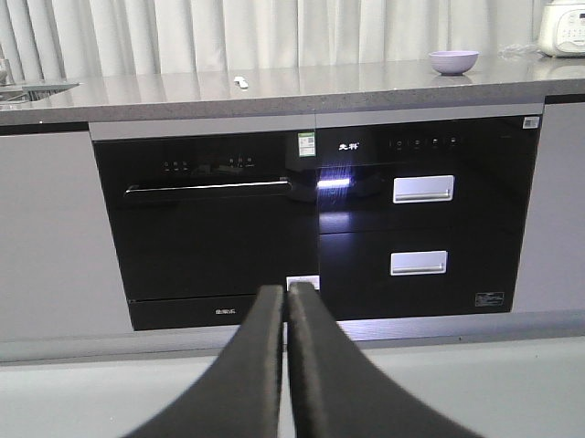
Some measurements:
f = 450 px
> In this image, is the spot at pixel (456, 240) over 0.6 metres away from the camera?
Yes.
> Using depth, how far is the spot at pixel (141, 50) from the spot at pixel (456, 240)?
Around 1.30 metres.
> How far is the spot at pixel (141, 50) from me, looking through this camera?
Around 1.72 metres.
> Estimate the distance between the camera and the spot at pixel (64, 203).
Around 1.23 metres.
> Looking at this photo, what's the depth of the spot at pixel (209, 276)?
Around 1.34 metres.
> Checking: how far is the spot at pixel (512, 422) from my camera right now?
Around 1.16 metres.
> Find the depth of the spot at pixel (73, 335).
Around 1.41 metres.
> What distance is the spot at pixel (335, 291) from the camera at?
Around 1.38 metres.
